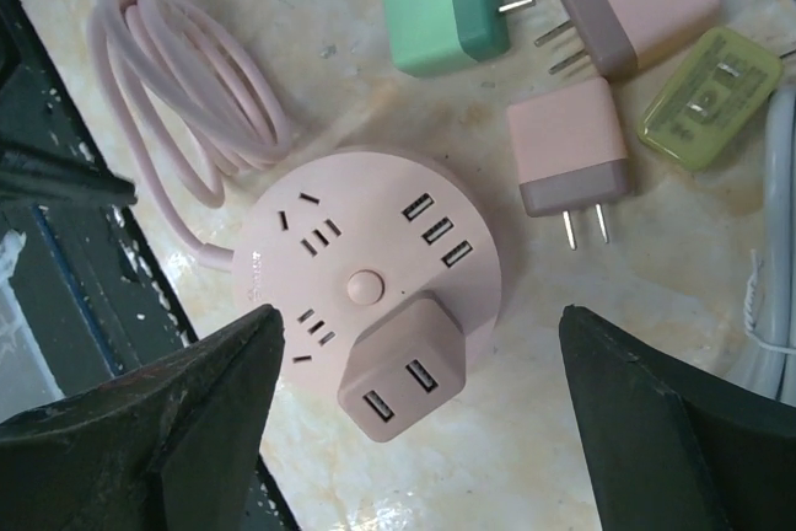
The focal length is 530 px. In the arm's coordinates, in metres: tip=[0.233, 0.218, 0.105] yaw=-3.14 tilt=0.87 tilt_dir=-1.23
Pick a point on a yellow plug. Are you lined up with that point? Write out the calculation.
Yellow plug: pixel (726, 79)
Going straight down, the gripper lands at: (487, 282)
Error right in the image ≈ 0.080 m
Error up in the image ≈ 0.069 m
Image right, in the arm's axes = (cos(yaw), sin(yaw)) = (cos(-3.14), sin(-3.14)) = (-1.000, -0.002)
Image up, in the arm's axes = (-sin(yaw), cos(yaw)) = (0.002, -1.000)
Move = error right × image right + error up × image up = 0.080 × (-1.000, -0.002) + 0.069 × (0.002, -1.000) = (-0.080, -0.069) m
Target = tip + move = (0.233, 0.218) + (-0.080, -0.069) = (0.153, 0.149) m
Distance to move = √((-0.080)² + (-0.069)²) = 0.106 m
Lined up (within 0.02 m)? 0.106 ≥ 0.02, so no
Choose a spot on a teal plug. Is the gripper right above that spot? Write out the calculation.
Teal plug: pixel (447, 9)
Going straight down, the gripper lands at: (487, 282)
Error right in the image ≈ -0.017 m
Error up in the image ≈ 0.108 m
Image right, in the arm's axes = (cos(yaw), sin(yaw)) = (cos(-3.14), sin(-3.14)) = (-1.000, -0.002)
Image up, in the arm's axes = (-sin(yaw), cos(yaw)) = (0.002, -1.000)
Move = error right × image right + error up × image up = -0.017 × (-1.000, -0.002) + 0.108 × (0.002, -1.000) = (0.017, -0.108) m
Target = tip + move = (0.233, 0.218) + (0.017, -0.108) = (0.250, 0.110) m
Distance to move = √(0.017² + (-0.108)²) = 0.109 m
Lined up (within 0.02 m)? 0.109 ≥ 0.02, so no
